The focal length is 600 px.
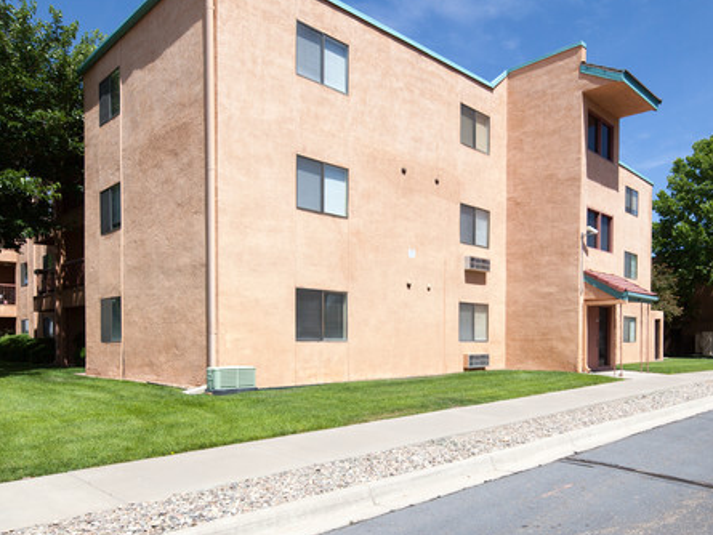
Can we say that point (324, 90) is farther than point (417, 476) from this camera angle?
Yes

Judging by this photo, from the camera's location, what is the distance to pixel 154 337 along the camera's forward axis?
15.5m

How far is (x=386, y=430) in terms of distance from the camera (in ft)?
29.4

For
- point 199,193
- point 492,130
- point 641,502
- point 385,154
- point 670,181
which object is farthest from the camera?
point 670,181

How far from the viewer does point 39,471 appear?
683cm

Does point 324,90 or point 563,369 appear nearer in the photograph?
point 324,90

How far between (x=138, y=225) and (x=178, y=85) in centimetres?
389

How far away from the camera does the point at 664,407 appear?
437 inches

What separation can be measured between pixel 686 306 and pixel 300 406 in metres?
36.7

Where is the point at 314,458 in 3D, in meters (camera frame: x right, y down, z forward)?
(-0.47, 2.24, 7.24)

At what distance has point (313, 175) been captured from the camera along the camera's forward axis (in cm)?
1529

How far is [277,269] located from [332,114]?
4.43m

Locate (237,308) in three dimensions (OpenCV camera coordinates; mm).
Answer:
(-2579, 884, 13629)

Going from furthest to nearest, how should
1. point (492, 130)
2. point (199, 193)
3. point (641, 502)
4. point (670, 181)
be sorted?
point (670, 181)
point (492, 130)
point (199, 193)
point (641, 502)

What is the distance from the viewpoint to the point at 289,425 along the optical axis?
9.29 metres

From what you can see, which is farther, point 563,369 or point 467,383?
point 563,369

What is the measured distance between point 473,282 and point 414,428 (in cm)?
1144

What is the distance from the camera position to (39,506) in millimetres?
5657

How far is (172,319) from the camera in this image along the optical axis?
48.5ft

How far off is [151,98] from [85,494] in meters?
12.2

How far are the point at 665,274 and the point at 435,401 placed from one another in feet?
93.5

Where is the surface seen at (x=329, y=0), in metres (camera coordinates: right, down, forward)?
(-0.70, -7.05, 15.63)

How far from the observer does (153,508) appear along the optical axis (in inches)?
217
